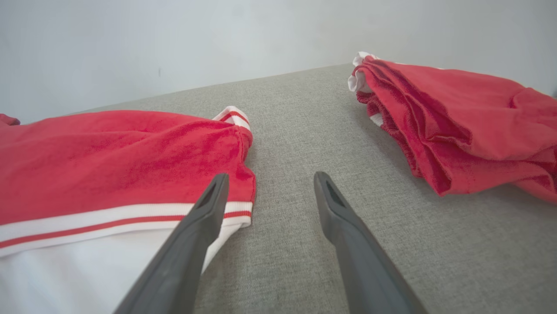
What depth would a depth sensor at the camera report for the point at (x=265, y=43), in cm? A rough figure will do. 47 cm
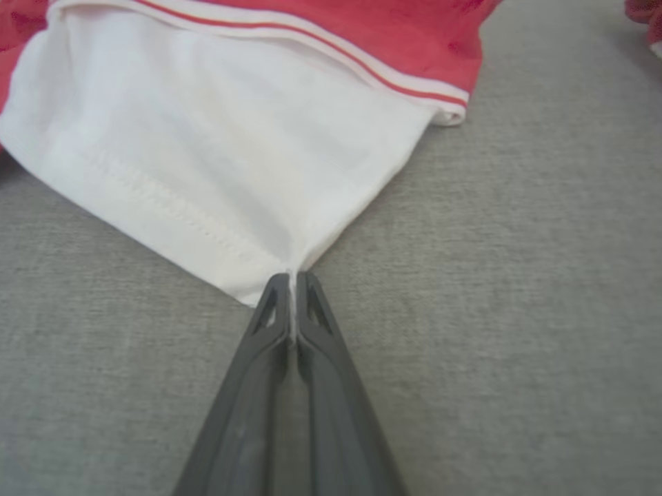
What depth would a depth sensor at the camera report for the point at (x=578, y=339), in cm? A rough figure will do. 9 cm
